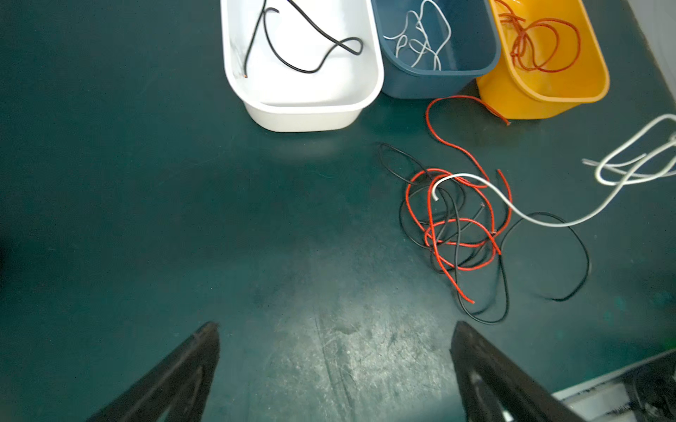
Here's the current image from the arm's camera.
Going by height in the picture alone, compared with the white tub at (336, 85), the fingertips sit lower.
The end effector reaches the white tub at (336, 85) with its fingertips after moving 0.3 inches to the right, 3.0 inches up and 11.4 inches forward.
